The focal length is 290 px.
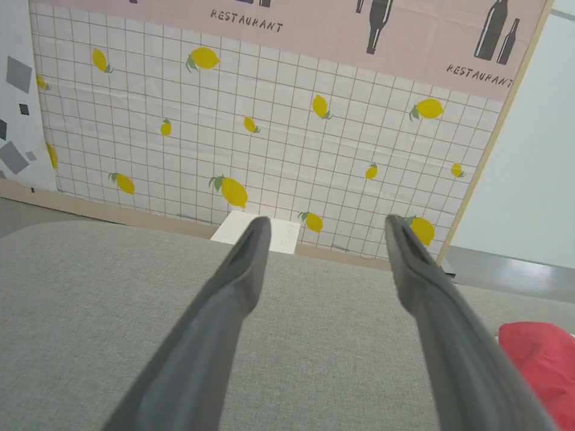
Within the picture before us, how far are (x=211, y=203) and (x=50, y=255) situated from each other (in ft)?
2.024

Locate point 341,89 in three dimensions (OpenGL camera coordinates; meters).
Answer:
(0.141, 0.332, -0.752)

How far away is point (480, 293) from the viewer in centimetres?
39.6

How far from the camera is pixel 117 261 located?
0.353 meters

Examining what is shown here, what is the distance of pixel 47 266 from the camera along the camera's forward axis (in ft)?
1.100

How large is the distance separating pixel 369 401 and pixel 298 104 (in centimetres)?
71.3

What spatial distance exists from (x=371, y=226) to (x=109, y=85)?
0.851 meters

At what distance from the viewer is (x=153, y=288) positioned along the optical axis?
0.318m

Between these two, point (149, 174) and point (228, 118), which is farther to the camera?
point (149, 174)

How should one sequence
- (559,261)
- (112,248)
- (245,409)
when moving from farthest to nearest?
1. (559,261)
2. (112,248)
3. (245,409)

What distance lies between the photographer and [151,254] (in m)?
0.372

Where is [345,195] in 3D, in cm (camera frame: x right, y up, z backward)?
(17.4, 6.2, -88.3)

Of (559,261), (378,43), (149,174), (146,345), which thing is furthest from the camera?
(559,261)

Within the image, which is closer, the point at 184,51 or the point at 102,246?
the point at 102,246

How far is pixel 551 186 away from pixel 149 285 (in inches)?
49.86

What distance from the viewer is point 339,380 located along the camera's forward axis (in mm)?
245

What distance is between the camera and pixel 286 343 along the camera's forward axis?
0.273 m

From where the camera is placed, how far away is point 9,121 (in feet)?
3.006

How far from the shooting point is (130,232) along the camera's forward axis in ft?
1.363

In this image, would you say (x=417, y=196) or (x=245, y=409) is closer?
(x=245, y=409)

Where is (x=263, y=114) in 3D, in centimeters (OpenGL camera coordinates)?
(-6.5, 28.0, -81.1)

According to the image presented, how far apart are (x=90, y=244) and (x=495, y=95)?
909 millimetres

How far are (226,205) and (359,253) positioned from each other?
1.505ft
